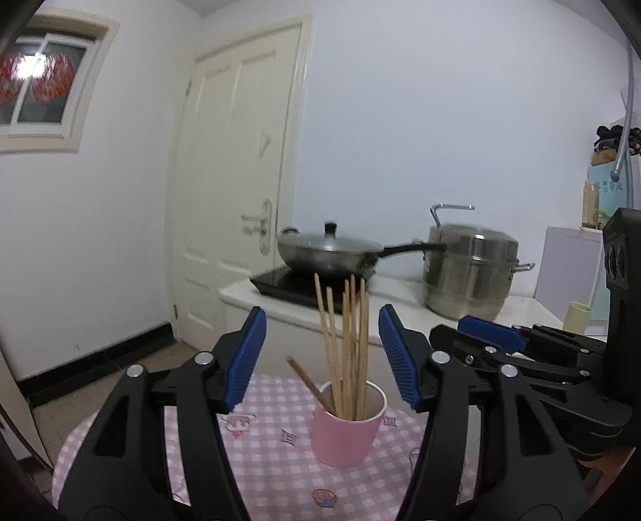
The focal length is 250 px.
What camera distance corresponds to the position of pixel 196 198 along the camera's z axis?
1.269 metres

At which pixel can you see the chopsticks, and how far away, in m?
(348, 344), 0.292 m

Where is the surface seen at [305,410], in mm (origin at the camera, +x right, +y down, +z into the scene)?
(-28, 258, 332)

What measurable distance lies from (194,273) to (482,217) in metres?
1.504

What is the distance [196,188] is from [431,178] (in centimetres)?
120.6

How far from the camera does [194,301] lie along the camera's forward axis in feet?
4.534

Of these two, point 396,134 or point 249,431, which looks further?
point 396,134

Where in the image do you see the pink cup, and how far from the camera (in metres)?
(346, 425), 0.205 metres

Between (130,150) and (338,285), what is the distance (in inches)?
56.40

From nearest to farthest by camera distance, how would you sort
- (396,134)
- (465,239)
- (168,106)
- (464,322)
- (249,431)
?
1. (464,322)
2. (249,431)
3. (465,239)
4. (396,134)
5. (168,106)

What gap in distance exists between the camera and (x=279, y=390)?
371mm

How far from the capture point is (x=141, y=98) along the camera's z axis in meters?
1.009

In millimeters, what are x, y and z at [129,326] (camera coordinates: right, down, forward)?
(-1264, 519, 1194)

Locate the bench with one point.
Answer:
(277, 460)

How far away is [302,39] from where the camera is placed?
91.9 centimetres

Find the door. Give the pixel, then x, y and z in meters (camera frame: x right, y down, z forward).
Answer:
(236,168), at (-0.425, -0.389, 1.136)

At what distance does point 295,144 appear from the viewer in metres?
1.005

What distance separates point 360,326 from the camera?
29.8 cm

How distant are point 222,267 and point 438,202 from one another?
42.68 inches

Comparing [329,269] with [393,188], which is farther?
[393,188]

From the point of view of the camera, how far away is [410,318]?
1.884 feet
